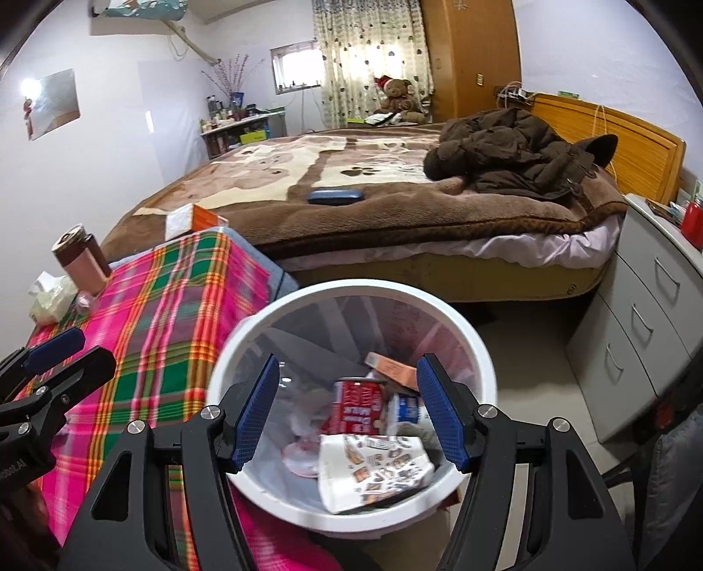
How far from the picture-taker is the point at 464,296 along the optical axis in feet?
1.969

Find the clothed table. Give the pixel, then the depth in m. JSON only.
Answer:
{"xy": [167, 308], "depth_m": 0.297}

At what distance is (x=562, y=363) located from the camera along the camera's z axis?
0.652 metres

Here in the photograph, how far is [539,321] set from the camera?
79.8cm

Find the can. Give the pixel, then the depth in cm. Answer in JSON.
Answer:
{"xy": [358, 402], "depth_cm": 22.0}

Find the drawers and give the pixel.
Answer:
[637,316]

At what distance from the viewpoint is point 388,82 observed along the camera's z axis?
73.06 inches

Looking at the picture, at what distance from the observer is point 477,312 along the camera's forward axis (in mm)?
869

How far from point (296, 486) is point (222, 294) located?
0.249 m

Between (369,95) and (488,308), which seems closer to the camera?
(488,308)

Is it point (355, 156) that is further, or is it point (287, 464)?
point (355, 156)

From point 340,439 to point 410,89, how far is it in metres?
2.595

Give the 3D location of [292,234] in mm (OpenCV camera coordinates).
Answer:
(-108, -120, 548)

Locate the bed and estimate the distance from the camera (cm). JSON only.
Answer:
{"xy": [396, 211], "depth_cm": 52.8}

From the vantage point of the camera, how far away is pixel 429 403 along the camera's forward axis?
95 mm

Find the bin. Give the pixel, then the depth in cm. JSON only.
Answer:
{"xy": [352, 299], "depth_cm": 29.5}

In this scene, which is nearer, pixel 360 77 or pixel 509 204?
pixel 509 204

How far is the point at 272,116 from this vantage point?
6.524 feet

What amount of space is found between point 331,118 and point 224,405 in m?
2.649

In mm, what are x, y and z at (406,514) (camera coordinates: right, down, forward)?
(37, 132, 117)

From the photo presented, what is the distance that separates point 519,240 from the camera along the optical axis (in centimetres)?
48.9

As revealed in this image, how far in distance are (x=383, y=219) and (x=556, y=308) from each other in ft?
2.760
